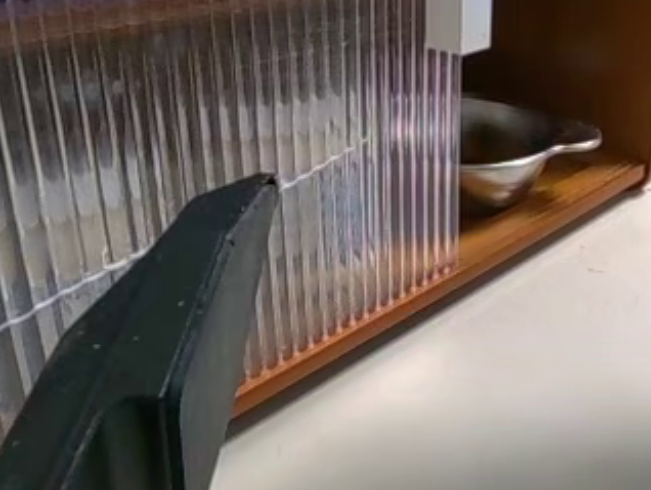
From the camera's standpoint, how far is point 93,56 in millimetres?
234

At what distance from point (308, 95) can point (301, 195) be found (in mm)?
37

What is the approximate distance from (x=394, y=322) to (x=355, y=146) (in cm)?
8.6

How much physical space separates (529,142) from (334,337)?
0.708 ft

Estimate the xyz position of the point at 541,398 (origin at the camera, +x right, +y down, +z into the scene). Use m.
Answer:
(0.087, 0.062, 0.323)

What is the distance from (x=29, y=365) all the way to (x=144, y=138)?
0.073m

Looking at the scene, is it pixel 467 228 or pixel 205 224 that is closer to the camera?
pixel 205 224

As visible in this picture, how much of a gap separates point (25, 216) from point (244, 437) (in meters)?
0.123

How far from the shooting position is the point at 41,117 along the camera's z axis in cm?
23.0

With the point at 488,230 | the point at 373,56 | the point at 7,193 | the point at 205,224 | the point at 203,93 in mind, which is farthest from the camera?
the point at 488,230

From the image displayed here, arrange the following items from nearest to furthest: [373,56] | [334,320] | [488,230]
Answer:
1. [373,56]
2. [334,320]
3. [488,230]

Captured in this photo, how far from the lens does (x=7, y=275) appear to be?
0.786ft

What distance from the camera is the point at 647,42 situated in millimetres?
449

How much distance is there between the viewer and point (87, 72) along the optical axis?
0.234 m

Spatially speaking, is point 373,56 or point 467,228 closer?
point 373,56

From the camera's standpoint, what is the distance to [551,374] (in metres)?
0.336

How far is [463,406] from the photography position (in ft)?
1.054

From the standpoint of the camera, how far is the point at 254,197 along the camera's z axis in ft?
0.327

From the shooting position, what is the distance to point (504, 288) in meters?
0.398

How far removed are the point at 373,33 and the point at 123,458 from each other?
246mm

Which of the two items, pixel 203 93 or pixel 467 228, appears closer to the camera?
pixel 203 93

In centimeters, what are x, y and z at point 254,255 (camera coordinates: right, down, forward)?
(-0.8, 0.1, 10.1)

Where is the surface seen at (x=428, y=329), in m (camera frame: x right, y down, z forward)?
(0.047, 0.038, 0.369)
